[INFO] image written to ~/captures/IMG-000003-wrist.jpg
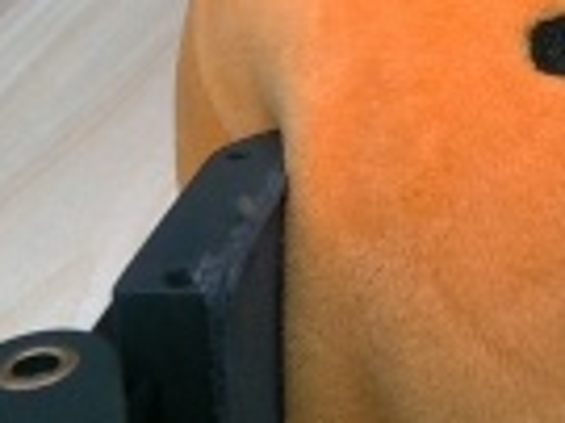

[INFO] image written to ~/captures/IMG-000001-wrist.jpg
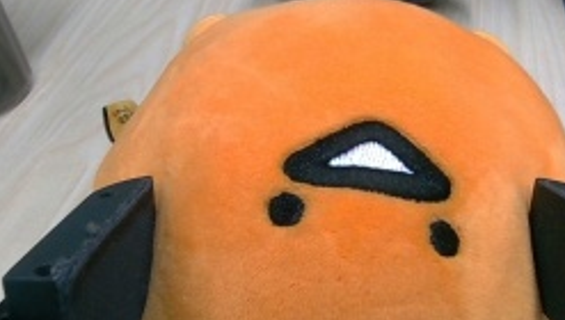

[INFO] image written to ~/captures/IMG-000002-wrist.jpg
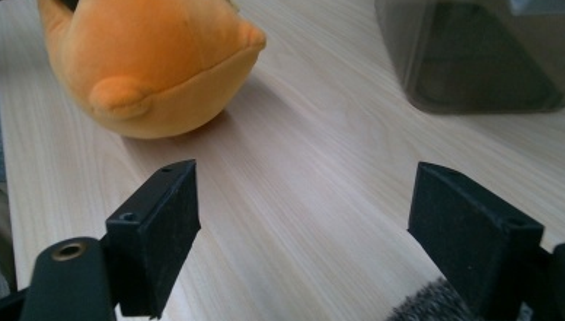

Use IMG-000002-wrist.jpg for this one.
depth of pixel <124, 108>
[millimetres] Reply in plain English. About 157 mm.
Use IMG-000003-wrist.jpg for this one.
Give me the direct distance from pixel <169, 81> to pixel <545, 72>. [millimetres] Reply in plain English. ~161 mm
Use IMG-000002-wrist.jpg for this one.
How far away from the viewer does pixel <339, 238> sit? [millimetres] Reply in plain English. Depth: 186 mm.
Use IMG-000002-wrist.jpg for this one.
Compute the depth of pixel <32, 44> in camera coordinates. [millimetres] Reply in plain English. Looks like 349 mm.
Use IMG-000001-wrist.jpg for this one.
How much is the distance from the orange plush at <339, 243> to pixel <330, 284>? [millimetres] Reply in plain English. Around 7 mm, point to point.
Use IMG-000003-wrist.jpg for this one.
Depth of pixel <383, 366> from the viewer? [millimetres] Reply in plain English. 82 mm, roughly.
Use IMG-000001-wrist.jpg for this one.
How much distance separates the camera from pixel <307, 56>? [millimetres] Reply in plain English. 96 mm or so.
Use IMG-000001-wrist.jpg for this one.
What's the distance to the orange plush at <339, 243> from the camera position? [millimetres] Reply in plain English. 81 mm or so.
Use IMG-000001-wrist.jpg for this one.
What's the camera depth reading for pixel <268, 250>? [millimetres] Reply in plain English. I'd say 81 mm.
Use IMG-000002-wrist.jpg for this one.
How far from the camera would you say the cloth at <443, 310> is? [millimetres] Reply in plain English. It's 147 mm away.
